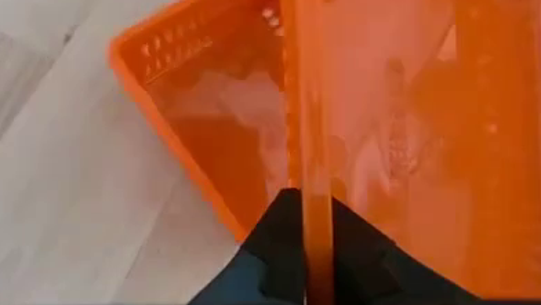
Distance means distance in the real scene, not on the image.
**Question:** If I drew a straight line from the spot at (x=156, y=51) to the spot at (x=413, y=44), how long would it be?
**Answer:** 0.127 metres

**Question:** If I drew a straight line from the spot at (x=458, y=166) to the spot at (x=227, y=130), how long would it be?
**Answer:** 0.142 metres

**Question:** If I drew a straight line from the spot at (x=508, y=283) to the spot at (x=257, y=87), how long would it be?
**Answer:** 0.169 metres

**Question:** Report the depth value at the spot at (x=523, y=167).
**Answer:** 0.160 metres

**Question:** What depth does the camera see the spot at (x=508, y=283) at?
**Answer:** 0.159 metres

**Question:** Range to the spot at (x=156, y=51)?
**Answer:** 0.222 metres

